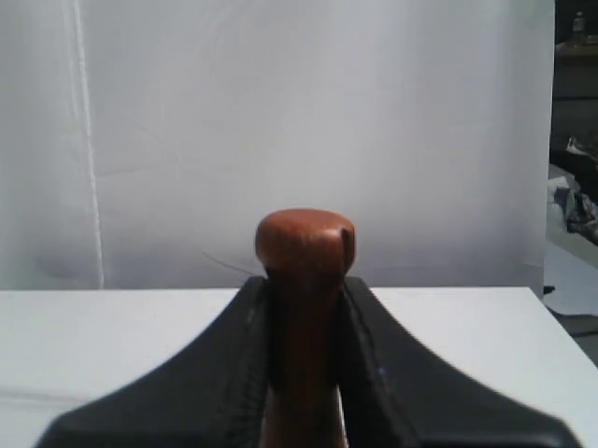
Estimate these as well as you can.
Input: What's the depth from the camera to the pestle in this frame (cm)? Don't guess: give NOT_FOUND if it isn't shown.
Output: 10.7
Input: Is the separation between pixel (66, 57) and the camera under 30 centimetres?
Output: No.
